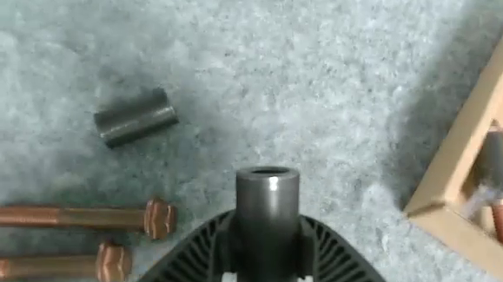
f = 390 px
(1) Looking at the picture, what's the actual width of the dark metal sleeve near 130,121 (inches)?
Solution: 0.7 in
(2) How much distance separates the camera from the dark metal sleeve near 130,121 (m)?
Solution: 0.175 m
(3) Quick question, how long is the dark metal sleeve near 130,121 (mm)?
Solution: 33 mm
